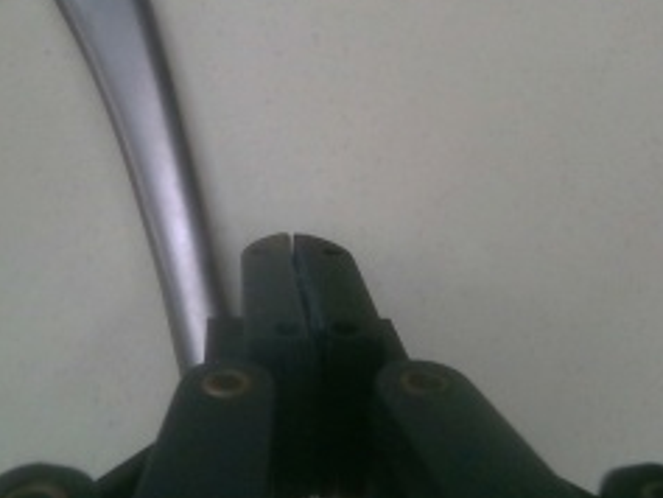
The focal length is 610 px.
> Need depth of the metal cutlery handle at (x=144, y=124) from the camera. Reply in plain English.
From the viewpoint of this photo, the metal cutlery handle at (x=144, y=124) is 116mm away.
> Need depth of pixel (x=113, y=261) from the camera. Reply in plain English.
From the viewpoint of this photo, pixel (x=113, y=261) is 112mm away.
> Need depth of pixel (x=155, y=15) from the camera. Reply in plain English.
From the viewpoint of this photo, pixel (x=155, y=15) is 124mm away.
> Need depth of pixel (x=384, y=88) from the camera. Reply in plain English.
From the viewpoint of this photo, pixel (x=384, y=88) is 129mm away.
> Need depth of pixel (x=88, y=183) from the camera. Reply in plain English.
From the viewpoint of this photo, pixel (x=88, y=183) is 114mm away.
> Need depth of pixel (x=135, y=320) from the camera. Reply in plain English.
From the viewpoint of this photo, pixel (x=135, y=320) is 110mm away.
